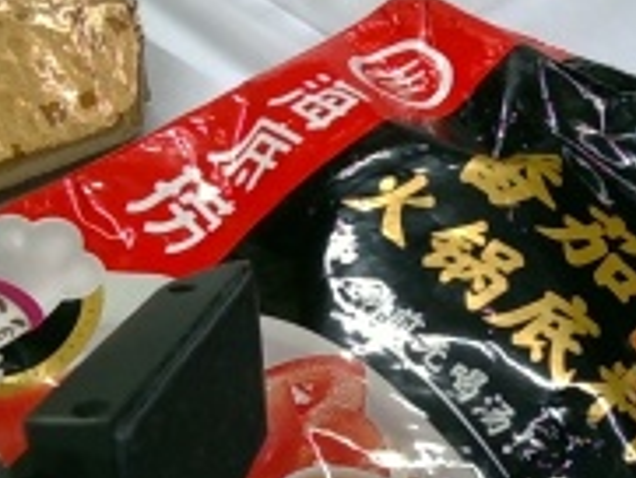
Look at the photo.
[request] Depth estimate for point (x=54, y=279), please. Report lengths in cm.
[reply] 16.1 centimeters
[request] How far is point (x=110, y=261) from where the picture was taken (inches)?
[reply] 6.4 inches
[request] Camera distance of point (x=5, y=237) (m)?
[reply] 0.165 meters
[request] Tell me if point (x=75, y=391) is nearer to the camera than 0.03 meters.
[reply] No
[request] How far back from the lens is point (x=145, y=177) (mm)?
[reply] 175 millimeters
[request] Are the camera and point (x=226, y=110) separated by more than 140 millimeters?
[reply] Yes
